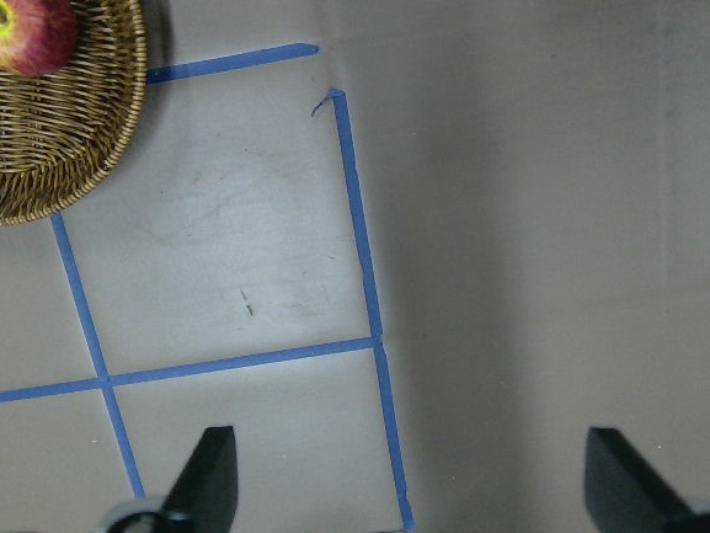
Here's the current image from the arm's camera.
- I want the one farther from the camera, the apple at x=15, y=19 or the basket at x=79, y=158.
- the basket
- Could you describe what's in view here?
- A pale grey surface is marked with strips of blue tape that form a rough grid on the left side. A woven basket with a red and yellow apple in it sits in the upper left corner, partly cut off. Two dark, blurry gripper fingers show at the bottom, and the right side of the surface is empty.
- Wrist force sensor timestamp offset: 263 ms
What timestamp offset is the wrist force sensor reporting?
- 263 ms
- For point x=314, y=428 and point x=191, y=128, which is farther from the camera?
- point x=314, y=428
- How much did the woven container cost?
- Can't tell from the photo.
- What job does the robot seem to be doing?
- It may be moving an apple into or out of a basket, though the photo alone doesn't confirm it.
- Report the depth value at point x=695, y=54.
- 41.5cm
